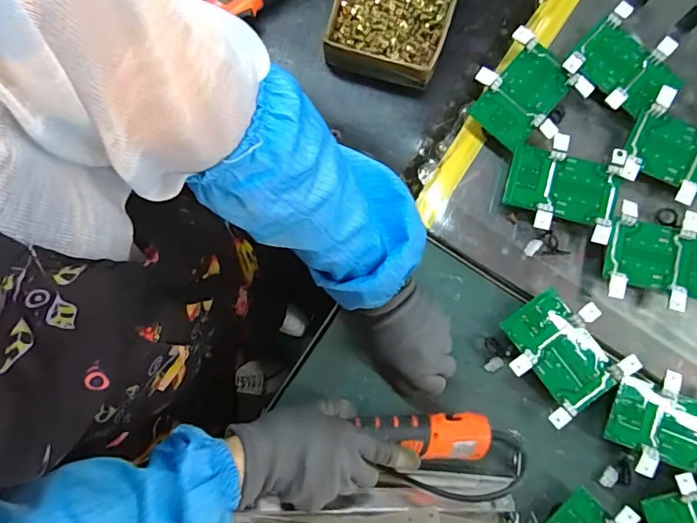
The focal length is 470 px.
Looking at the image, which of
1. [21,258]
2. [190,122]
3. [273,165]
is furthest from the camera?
[273,165]

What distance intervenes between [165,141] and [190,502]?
0.25m

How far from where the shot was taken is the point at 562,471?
50.5cm

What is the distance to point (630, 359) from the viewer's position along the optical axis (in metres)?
0.48

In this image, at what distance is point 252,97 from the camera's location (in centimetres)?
26.4

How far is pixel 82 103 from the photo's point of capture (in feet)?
0.65

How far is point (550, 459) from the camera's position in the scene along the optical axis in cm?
50.6

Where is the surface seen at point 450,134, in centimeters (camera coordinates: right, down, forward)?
(12.2, -15.1, 55.6)

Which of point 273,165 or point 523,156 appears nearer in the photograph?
point 273,165

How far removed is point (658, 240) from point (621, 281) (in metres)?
0.07

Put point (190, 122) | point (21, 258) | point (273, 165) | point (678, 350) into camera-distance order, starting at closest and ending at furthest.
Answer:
point (21, 258), point (190, 122), point (273, 165), point (678, 350)

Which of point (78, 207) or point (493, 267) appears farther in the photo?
point (493, 267)

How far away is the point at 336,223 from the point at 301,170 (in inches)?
2.62

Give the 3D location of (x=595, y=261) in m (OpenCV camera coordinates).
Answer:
(0.286, 0.000, 0.543)

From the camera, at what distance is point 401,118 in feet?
1.82

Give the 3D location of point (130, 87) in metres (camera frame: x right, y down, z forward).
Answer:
(-0.098, -0.078, 0.208)

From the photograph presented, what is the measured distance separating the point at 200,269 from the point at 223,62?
0.28m

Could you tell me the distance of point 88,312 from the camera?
9.86 inches

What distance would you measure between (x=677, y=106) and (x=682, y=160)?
0.338 feet

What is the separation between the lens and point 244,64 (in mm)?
257

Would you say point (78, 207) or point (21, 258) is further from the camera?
point (78, 207)

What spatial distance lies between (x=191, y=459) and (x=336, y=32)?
1.574ft

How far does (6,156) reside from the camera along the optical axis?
182 mm
